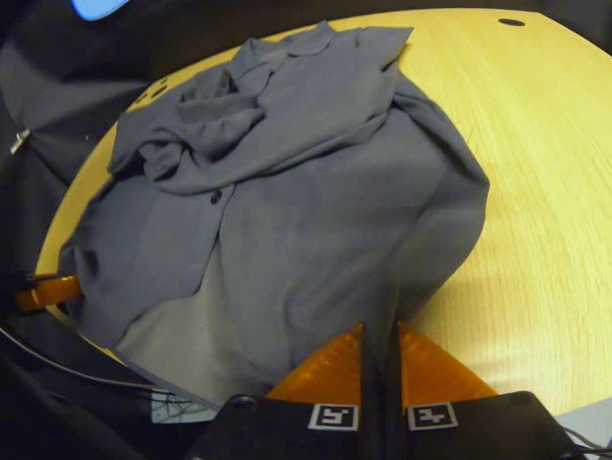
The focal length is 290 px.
How far would I have to move to get from the point at (261, 380) to the heaped sleeves near (247, 123) in a straight line? Roughly is fine. Tell me briefly.

Somewhere around 0.25 m.

Work out which of the table near (586, 190) and the heaped sleeves near (247, 123) is closer to the camera. Tell me briefly.

The table is in front.

What's the range from the camera to the point at (186, 124)? Roughly is fine. Tell me briefly.

Its depth is about 0.25 m.

Estimate depth: the point at (325, 229). Roughly is fine. Tell me briefly.

The point at (325, 229) sits about 0.19 m away.

Is the point at (129, 170) out past 0.44 m from the camera? True or false?

false

Tell me how far into the scene the point at (570, 175) sits, measured from the camera. Roughly is fine. Tell me briefly.

That's 0.14 m.

Tell me the distance from the viewpoint to the point at (308, 76). Roughly is fine. Tell me briefly.

Estimated at 0.34 m.

I'm trying to tell which is farther from the camera, the point at (261, 380) or the point at (229, 318). Tell me briefly.

The point at (229, 318) is further away.

